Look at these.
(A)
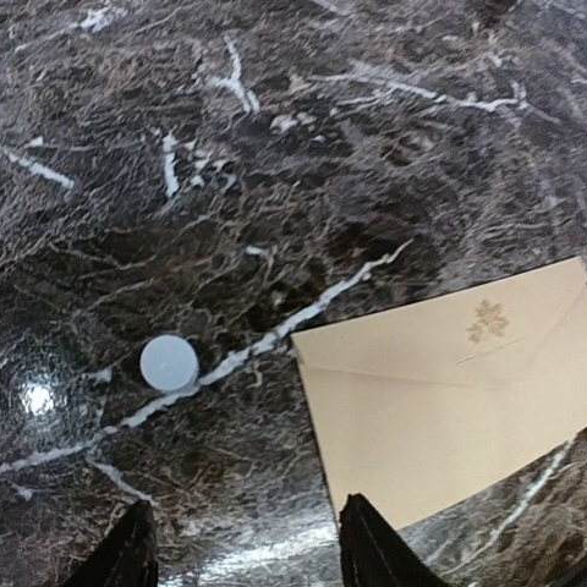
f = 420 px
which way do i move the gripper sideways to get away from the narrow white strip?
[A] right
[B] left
A

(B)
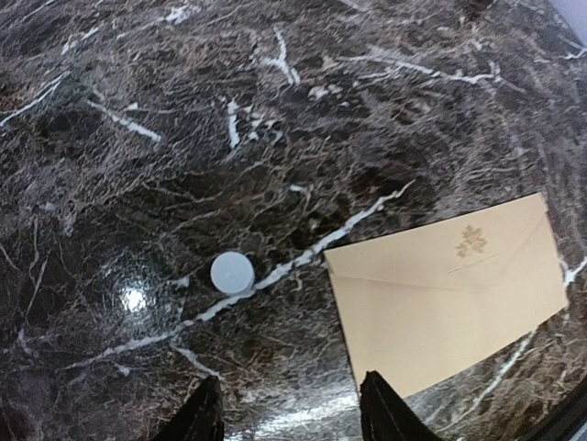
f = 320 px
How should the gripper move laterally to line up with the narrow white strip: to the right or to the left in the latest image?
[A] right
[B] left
B

